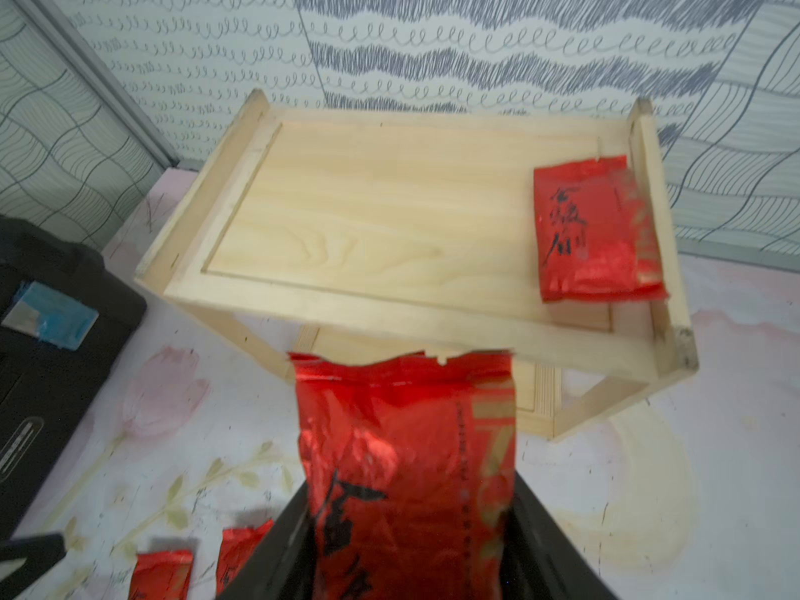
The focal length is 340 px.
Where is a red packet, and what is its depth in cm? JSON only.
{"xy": [408, 426], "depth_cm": 7.0}
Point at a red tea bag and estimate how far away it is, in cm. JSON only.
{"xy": [598, 246], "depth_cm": 16.8}
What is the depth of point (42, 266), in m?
0.345
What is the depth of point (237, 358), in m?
0.429
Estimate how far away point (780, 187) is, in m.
0.362
